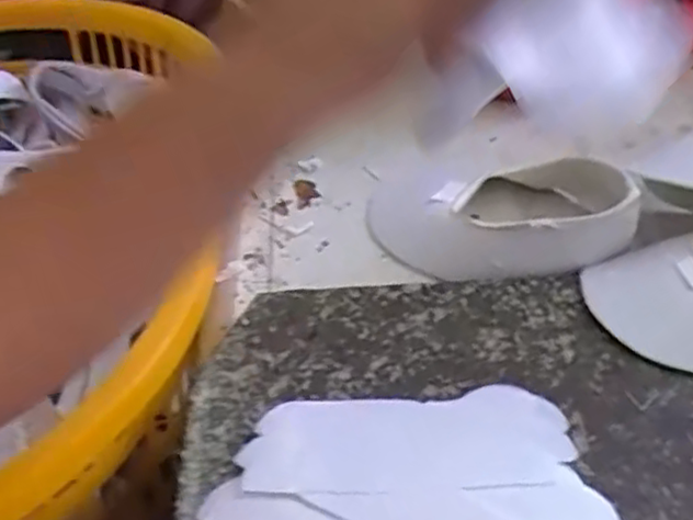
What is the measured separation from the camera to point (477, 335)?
1.458 feet

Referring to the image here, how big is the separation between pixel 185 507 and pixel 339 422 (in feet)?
0.286

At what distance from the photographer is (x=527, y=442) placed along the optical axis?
15.04 inches

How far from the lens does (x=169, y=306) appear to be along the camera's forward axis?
0.428 meters

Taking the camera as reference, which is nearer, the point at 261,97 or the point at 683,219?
the point at 261,97

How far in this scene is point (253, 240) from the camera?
0.532 m

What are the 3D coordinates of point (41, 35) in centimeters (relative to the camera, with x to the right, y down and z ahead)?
(-32.0, -23.5, 78.9)

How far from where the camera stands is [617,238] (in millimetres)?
488

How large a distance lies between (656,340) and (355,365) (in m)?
0.165

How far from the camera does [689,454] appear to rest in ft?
1.275

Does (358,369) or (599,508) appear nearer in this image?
(599,508)

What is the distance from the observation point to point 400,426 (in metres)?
0.395

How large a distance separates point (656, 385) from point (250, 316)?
227 mm

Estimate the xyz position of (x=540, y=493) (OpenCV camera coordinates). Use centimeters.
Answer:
(8.8, 10.7, 35.7)

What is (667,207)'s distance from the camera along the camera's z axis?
0.540m

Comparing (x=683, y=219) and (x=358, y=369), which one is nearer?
(x=358, y=369)

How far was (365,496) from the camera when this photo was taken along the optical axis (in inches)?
14.20

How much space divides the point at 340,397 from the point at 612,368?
0.150 meters

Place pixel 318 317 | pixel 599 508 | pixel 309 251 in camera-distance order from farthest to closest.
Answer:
pixel 309 251
pixel 318 317
pixel 599 508

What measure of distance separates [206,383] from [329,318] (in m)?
0.082

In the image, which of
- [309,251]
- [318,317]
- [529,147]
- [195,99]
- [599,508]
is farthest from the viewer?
[529,147]

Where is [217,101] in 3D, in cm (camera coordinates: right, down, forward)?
(-4.4, -5.5, 26.3)

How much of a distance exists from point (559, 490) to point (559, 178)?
25.3cm
